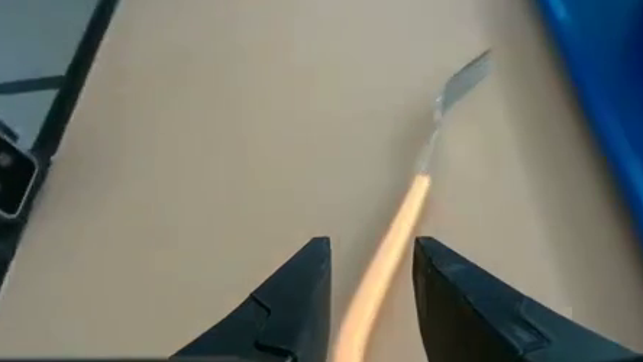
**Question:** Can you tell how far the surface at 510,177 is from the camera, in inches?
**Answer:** The surface at 510,177 sits about 9.3 inches away.

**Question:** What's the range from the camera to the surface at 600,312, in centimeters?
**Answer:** 19.6 centimeters, roughly.

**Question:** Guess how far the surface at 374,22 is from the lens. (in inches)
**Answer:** Its depth is about 12.9 inches.

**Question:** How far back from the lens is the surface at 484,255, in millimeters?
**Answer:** I'd estimate 219 millimeters.

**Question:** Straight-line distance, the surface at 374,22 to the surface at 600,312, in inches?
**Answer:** The distance is about 8.9 inches.

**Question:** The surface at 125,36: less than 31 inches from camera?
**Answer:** Yes.

